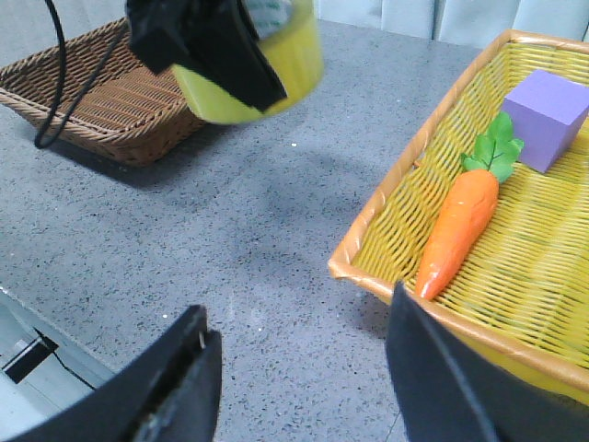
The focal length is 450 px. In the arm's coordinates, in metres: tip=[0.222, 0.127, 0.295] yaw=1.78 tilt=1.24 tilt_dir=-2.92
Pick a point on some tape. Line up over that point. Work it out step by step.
Tape: pixel (285, 68)
Where the gripper would land: below the image
Offset right in the image ≈ -0.008 m
Offset up in the image ≈ 0.217 m
Image right, in the arm's axes = (cos(yaw), sin(yaw)) = (cos(1.78), sin(1.78)) = (-0.208, 0.978)
Image up, in the arm's axes = (-sin(yaw), cos(yaw)) = (-0.978, -0.208)
Move = offset right · image right + offset up · image up = -0.008 · (-0.208, 0.978) + 0.217 · (-0.978, -0.208) = (-0.211, -0.053) m
New position = tip + move = (0.222, 0.127) + (-0.211, -0.053) = (0.011, 0.074) m
Distance to move = √((-0.211)² + (-0.053)²) = 0.218 m
Lined up before moving (within 0.02 m)? 0.218 ≥ 0.02, so no
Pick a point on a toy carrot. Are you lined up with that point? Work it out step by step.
Toy carrot: pixel (459, 222)
Where the gripper would land: below the image
Offset right in the image ≈ 0.116 m
Offset up in the image ≈ 0.192 m
Image right, in the arm's axes = (cos(yaw), sin(yaw)) = (cos(1.78), sin(1.78)) = (-0.208, 0.978)
Image up, in the arm's axes = (-sin(yaw), cos(yaw)) = (-0.978, -0.208)
Move = offset right · image right + offset up · image up = 0.116 · (-0.208, 0.978) + 0.192 · (-0.978, -0.208) = (-0.212, 0.074) m
New position = tip + move = (0.222, 0.127) + (-0.212, 0.074) = (0.010, 0.201) m
Distance to move = √((-0.212)² + 0.074²) = 0.225 m
Lined up (within 0.02 m)? 0.225 ≥ 0.02, so no
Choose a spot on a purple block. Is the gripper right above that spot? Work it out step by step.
Purple block: pixel (544, 108)
Where the gripper would land: below the image
Offset right in the image ≈ 0.211 m
Offset up in the image ≈ 0.294 m
Image right, in the arm's axes = (cos(yaw), sin(yaw)) = (cos(1.78), sin(1.78)) = (-0.208, 0.978)
Image up, in the arm's axes = (-sin(yaw), cos(yaw)) = (-0.978, -0.208)
Move = offset right · image right + offset up · image up = 0.211 · (-0.208, 0.978) + 0.294 · (-0.978, -0.208) = (-0.331, 0.145) m
New position = tip + move = (0.222, 0.127) + (-0.331, 0.145) = (-0.109, 0.272) m
Distance to move = √((-0.331)² + 0.145²) = 0.361 m
Lined up (within 0.02 m)? 0.361 ≥ 0.02, so no
